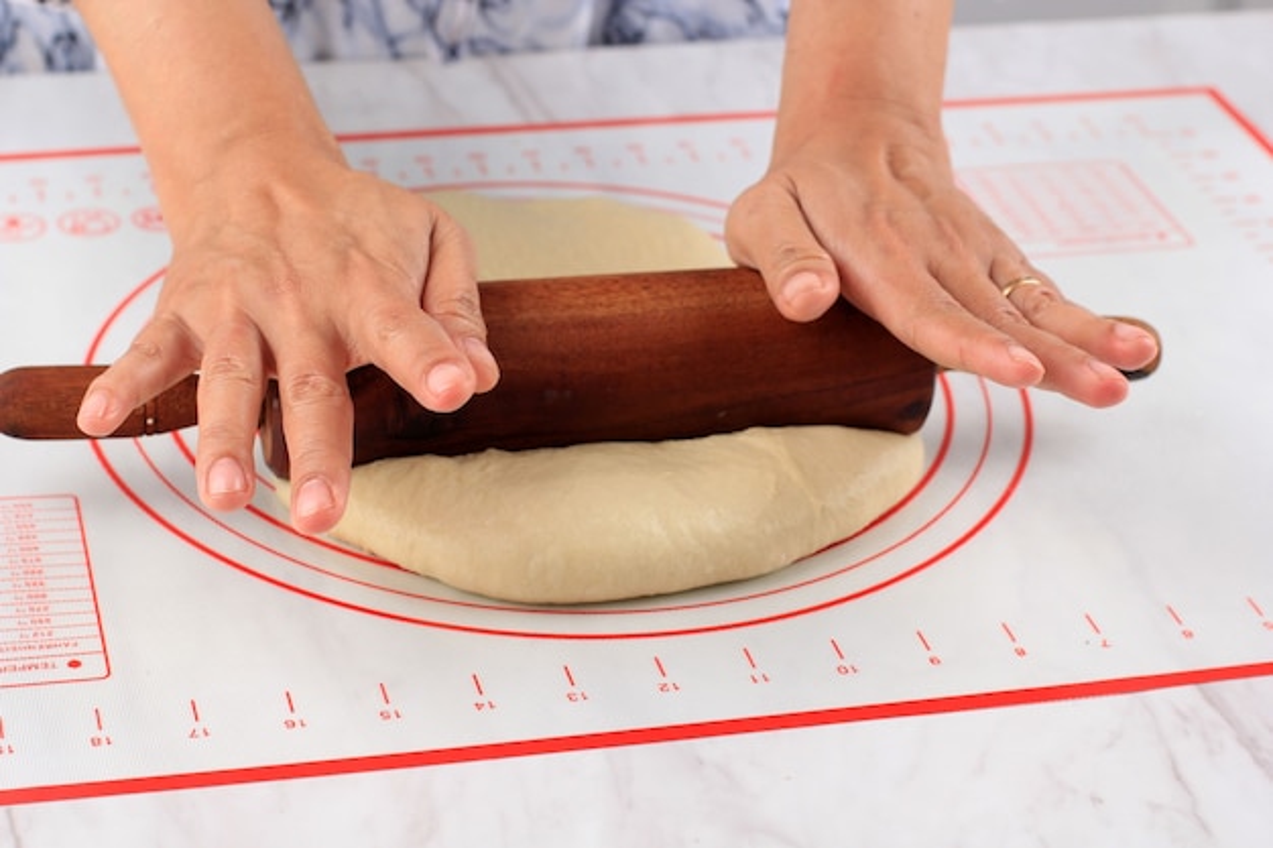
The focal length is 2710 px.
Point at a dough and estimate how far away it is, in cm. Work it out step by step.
Position in the image: (617, 487)
Opposite edges: (281, 487), (910, 487)
Size in pixels = 910 - 281 = 629 px
Real size ≈ 18.7 cm
Depth = focal length · real size / size in pixels = 2710 · 18.7 / 629 = 80.6 cm
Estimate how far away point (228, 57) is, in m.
0.843
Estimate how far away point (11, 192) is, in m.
0.981
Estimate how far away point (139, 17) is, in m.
0.856
